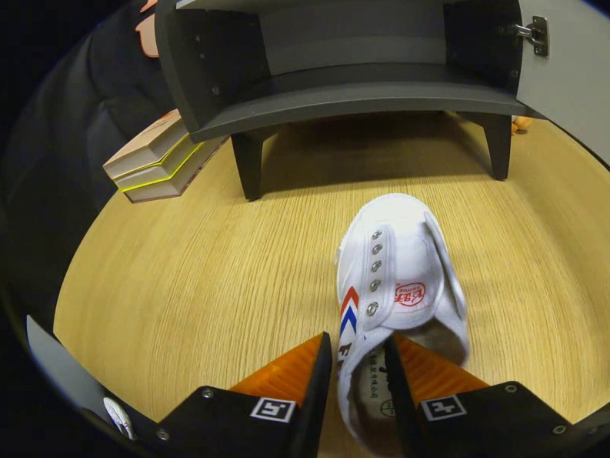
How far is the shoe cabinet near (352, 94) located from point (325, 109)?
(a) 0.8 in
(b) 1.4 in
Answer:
(b)
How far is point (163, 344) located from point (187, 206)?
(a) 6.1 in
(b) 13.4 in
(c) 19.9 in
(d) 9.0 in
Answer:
(d)
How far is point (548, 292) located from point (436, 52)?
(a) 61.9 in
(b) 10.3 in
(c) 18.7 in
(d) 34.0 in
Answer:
(c)
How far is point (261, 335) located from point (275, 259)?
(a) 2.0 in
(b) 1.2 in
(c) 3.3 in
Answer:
(c)
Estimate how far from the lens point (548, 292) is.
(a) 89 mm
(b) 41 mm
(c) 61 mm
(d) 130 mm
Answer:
(d)
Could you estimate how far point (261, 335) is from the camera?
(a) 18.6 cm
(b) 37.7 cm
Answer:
(a)
